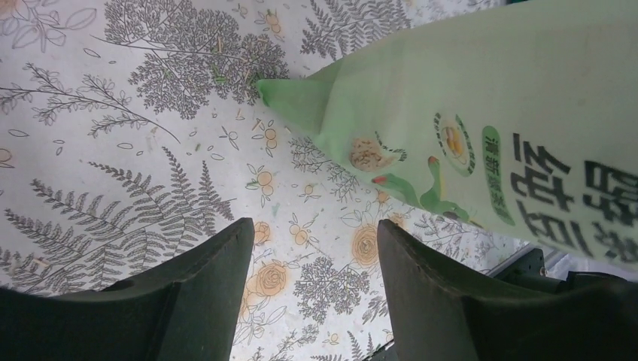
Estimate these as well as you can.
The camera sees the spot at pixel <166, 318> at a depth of 3 in.
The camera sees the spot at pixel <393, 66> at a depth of 6 in.
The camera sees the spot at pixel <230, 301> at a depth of 4 in.
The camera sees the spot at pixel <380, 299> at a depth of 13 in.
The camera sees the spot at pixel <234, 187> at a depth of 10 in.
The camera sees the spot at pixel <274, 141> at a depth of 10 in.
